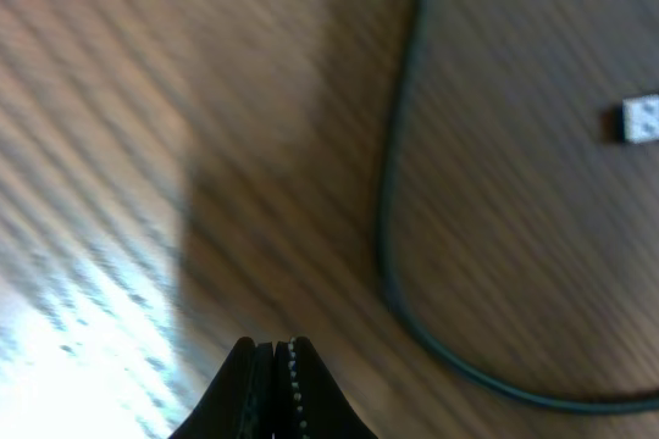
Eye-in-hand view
* **the white plug at (641, 107) forward distance from tips along the tool axis:** 0.054 m
* **left or right from the fingertips to the white plug at (641, 107):** right
* **EE-frame vertical error the white plug at (641, 107):** up 0.050 m
